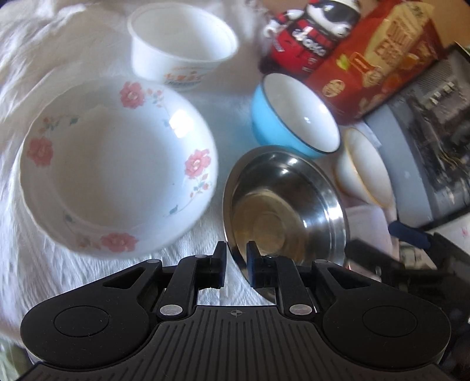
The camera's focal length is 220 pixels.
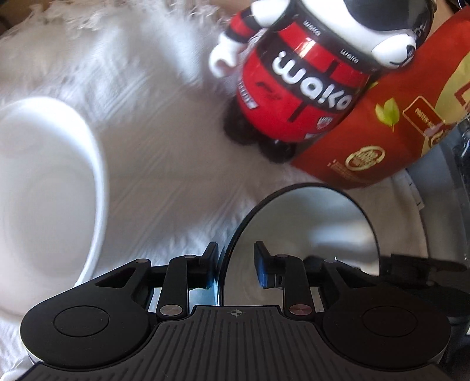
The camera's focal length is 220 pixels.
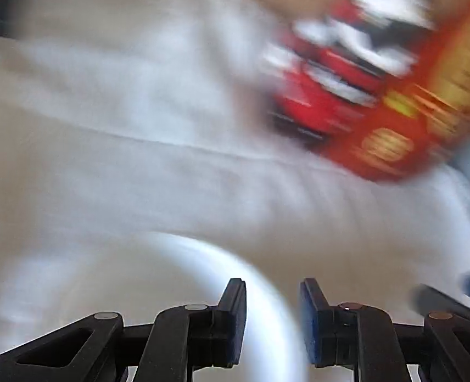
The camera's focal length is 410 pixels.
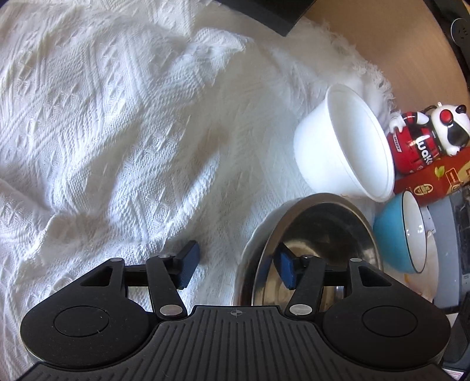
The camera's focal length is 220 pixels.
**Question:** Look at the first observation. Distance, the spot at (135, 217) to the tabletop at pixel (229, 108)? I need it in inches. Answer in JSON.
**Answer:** {"value_in": 7.9}

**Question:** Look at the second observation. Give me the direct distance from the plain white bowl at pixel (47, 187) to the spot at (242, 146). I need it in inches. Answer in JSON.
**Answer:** {"value_in": 7.9}

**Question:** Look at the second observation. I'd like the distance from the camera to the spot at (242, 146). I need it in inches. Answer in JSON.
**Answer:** {"value_in": 9.1}

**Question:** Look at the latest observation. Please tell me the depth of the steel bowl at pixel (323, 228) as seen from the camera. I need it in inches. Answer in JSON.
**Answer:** {"value_in": 7.3}

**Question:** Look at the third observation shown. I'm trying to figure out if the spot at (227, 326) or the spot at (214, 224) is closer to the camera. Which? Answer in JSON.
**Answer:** {"value": "spot at (227, 326)"}

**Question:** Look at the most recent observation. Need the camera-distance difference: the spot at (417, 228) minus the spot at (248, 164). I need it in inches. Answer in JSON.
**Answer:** {"value_in": 3.2}

